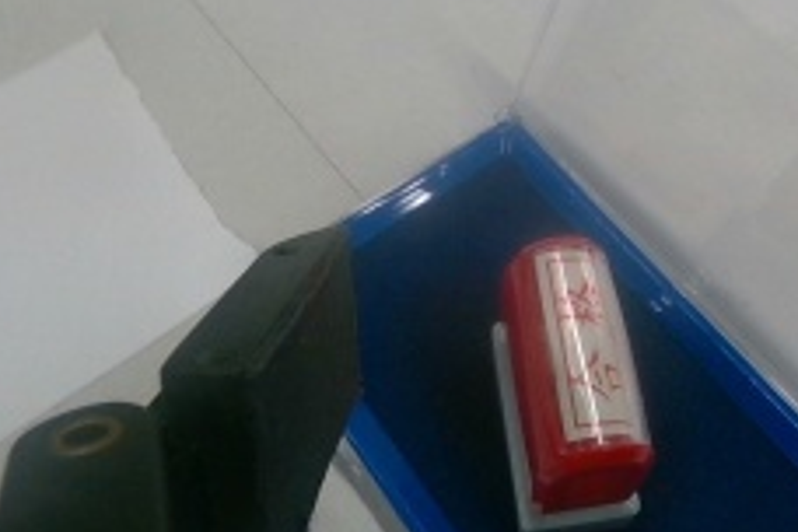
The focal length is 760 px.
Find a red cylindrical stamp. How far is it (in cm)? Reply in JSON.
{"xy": [582, 411], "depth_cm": 13.3}
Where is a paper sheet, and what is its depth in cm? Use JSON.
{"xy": [5, 243], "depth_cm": 20.5}
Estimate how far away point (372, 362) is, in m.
0.175
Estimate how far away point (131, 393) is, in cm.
18.5
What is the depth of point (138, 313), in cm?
19.6
